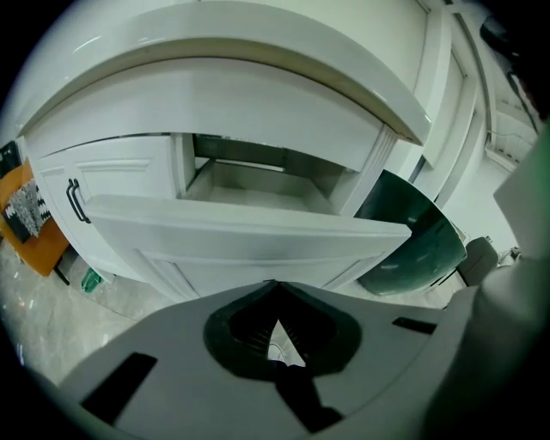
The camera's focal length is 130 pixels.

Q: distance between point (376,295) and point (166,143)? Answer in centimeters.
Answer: Best guess: 111.6 cm.
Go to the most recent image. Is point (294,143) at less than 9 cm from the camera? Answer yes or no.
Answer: No
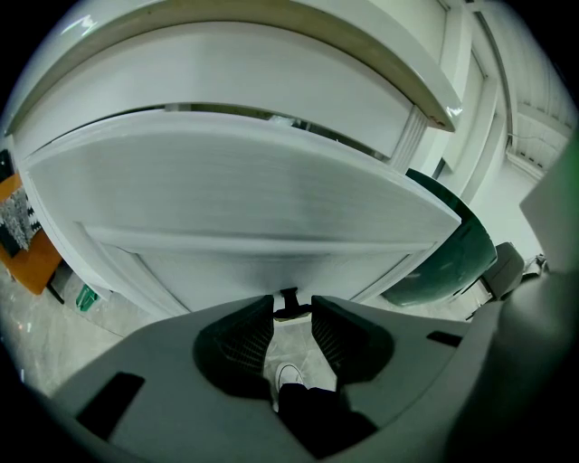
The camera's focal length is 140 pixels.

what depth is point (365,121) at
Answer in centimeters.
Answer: It's 12.2 cm away.
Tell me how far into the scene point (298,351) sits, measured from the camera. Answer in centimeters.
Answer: The camera is 41.8 cm from point (298,351).
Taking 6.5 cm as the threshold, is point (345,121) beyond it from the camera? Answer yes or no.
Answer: Yes
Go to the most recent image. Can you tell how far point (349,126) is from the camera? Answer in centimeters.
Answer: Estimated at 12.6 cm.
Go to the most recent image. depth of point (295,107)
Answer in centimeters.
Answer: About 10.8 cm from the camera.
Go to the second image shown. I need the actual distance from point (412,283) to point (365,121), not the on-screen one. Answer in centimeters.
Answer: Somewhere around 79.6 cm.
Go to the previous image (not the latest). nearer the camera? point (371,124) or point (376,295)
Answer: Looks like point (371,124).
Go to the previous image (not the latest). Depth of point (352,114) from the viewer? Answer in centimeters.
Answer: Its depth is about 12.4 cm.
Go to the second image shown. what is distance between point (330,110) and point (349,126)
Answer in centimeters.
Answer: It's about 2.9 cm.
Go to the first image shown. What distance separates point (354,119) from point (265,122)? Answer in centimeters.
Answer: roughly 11.5 cm
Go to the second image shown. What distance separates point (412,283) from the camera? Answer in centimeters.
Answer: I'd say 53.7 cm.
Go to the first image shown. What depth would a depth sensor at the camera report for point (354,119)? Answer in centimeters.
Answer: Roughly 12.8 cm.
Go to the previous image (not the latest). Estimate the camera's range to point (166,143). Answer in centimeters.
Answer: 12.0 cm or so.
